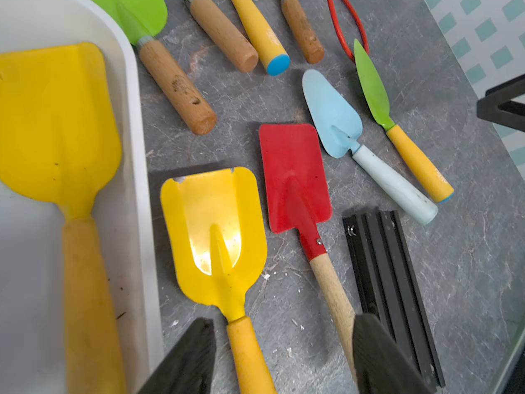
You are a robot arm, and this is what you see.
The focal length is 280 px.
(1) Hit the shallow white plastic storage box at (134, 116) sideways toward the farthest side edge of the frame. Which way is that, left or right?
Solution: Right.
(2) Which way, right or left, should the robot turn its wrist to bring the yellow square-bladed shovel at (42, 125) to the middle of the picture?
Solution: Left.
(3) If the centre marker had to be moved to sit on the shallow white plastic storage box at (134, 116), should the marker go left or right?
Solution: Left.
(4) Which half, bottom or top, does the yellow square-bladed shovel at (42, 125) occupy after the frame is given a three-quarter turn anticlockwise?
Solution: Top.
